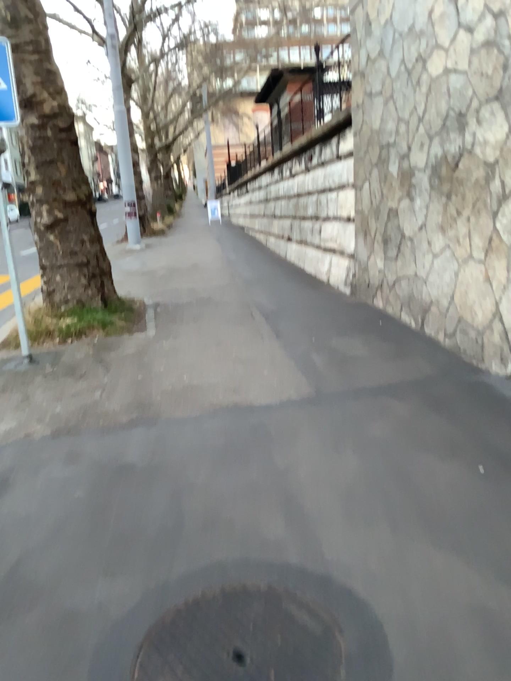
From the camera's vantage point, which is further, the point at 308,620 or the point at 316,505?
the point at 316,505

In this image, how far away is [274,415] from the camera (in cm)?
387

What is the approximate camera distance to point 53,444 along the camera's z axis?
3.71m

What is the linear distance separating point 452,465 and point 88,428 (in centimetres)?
244

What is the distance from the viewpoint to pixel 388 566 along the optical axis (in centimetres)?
222

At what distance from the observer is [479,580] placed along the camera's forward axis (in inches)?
83.0

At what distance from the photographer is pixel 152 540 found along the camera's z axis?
99.8 inches

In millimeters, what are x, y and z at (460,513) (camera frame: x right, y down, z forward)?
(935, 819, 2535)

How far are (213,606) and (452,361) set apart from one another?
3.16 m

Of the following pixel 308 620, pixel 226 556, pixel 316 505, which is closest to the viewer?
pixel 308 620

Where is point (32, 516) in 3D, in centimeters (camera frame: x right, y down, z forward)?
(-113, 93, 284)

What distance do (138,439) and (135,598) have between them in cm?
158

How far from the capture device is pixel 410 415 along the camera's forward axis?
3646mm

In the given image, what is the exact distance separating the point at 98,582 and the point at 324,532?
977 millimetres

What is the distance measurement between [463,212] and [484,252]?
0.35 meters

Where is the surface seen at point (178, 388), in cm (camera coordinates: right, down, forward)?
(-62, 45, 458)

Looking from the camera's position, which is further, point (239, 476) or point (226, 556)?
point (239, 476)

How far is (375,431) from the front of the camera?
136 inches

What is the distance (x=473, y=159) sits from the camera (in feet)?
13.6

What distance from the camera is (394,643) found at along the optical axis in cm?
184

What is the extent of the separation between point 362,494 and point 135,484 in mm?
1217

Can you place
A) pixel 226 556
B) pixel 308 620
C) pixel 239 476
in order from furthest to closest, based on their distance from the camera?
1. pixel 239 476
2. pixel 226 556
3. pixel 308 620
